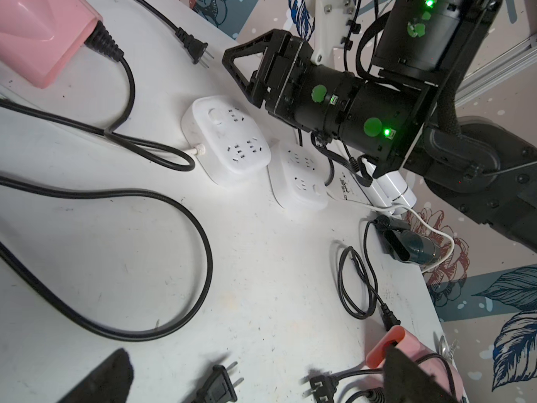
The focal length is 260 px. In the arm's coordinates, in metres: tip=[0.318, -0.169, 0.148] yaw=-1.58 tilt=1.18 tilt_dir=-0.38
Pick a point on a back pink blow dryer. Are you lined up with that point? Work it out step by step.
Back pink blow dryer: pixel (34, 24)
Where the gripper would land if lowered straight down: (129, 375)
Offset right in the picture: about -0.131 m
Offset up in the picture: about 0.196 m
Picture right, in the arm's axes = (cos(yaw), sin(yaw)) = (cos(-1.58), sin(-1.58)) = (-0.009, -1.000)
Picture up, in the arm's axes = (-sin(yaw), cos(yaw)) = (1.000, -0.009)
Move = offset right * picture right + offset up * picture up = -0.131 * (-0.009, -1.000) + 0.196 * (1.000, -0.009) = (0.197, 0.129) m
Goal = tip + move = (0.318, -0.169) + (0.197, 0.129) = (0.515, -0.040) m
Length of the move = sqrt(0.197^2 + 0.129^2) = 0.235 m
Lined up (within 0.02 m)? 0.235 >= 0.02, so no
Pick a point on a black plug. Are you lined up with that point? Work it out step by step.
Black plug: pixel (322, 383)
Where the gripper would land if lowered straight down: (129, 375)
Offset right in the picture: about 0.198 m
Offset up in the picture: about -0.003 m
Picture right, in the arm's axes = (cos(yaw), sin(yaw)) = (cos(-1.58), sin(-1.58)) = (-0.009, -1.000)
Picture up, in the arm's axes = (-sin(yaw), cos(yaw)) = (1.000, -0.009)
Move = offset right * picture right + offset up * picture up = 0.198 * (-0.009, -1.000) + (-0.003) * (1.000, -0.009) = (-0.005, -0.198) m
Goal = tip + move = (0.318, -0.169) + (-0.005, -0.198) = (0.313, -0.367) m
Length of the move = sqrt((-0.005)^2 + (-0.198)^2) = 0.198 m
Lined up (within 0.02 m)? 0.198 >= 0.02, so no
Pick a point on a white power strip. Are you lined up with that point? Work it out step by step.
White power strip: pixel (299, 188)
Where the gripper would land if lowered straight down: (129, 375)
Offset right in the picture: about 0.162 m
Offset up in the picture: about 0.210 m
Picture right, in the arm's axes = (cos(yaw), sin(yaw)) = (cos(-1.58), sin(-1.58)) = (-0.009, -1.000)
Picture up, in the arm's axes = (-sin(yaw), cos(yaw)) = (1.000, -0.009)
Move = offset right * picture right + offset up * picture up = 0.162 * (-0.009, -1.000) + 0.210 * (1.000, -0.009) = (0.209, -0.164) m
Goal = tip + move = (0.318, -0.169) + (0.209, -0.164) = (0.527, -0.333) m
Length of the move = sqrt(0.209^2 + (-0.164)^2) = 0.266 m
Lined up (within 0.02 m)? 0.266 >= 0.02, so no
